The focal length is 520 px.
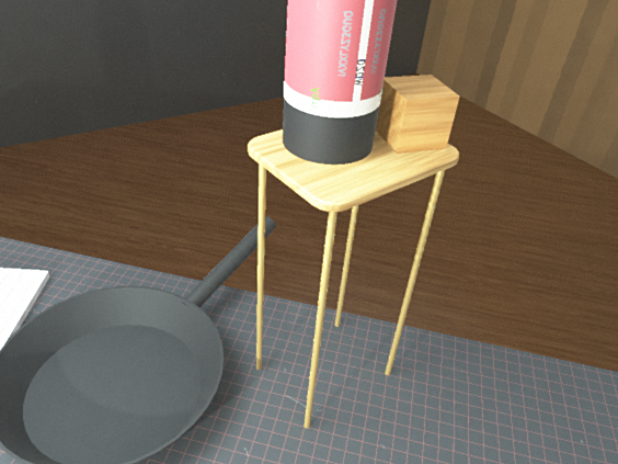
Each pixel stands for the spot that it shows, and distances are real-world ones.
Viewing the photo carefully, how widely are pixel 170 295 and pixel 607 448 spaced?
51.6 cm

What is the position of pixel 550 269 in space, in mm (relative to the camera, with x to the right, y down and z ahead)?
(1007, 156, 2194)

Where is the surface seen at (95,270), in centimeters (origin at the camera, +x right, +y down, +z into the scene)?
(-29.7, 5.3, 72.0)

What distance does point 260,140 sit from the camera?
17.03 inches

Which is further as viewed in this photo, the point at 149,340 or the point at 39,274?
the point at 39,274

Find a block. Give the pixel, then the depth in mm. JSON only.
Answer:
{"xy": [415, 113], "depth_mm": 413}

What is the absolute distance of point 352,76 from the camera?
0.368 m

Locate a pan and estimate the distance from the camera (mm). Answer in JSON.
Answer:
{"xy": [109, 374], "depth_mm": 580}

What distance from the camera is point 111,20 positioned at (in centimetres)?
261.9

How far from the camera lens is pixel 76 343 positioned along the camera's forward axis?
61.1cm

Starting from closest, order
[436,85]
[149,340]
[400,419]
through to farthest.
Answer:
[436,85] → [400,419] → [149,340]

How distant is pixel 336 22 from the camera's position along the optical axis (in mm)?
345

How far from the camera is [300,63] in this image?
0.372 metres

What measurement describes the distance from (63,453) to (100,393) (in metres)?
0.072

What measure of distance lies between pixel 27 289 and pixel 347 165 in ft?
1.580

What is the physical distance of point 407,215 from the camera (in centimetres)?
243.4

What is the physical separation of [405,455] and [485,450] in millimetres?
86

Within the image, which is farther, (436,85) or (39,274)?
(39,274)

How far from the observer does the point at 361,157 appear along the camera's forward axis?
0.417 meters
